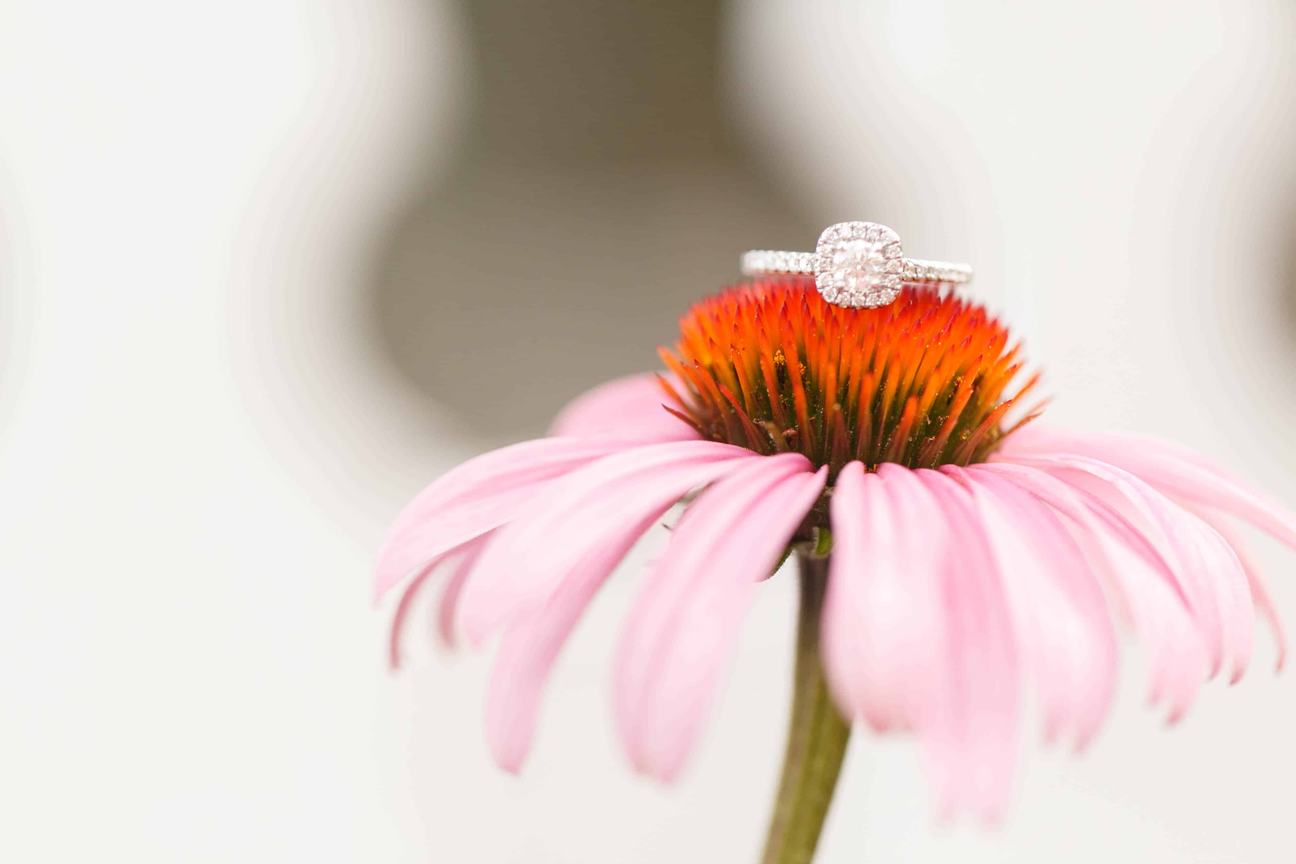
Work out how long the spiky cone center at <847, 376> is. Measure in cm.
around 3 cm
Range to the spiky cone center at <847, 376> in cm?
The spiky cone center at <847, 376> sits about 10 cm away.
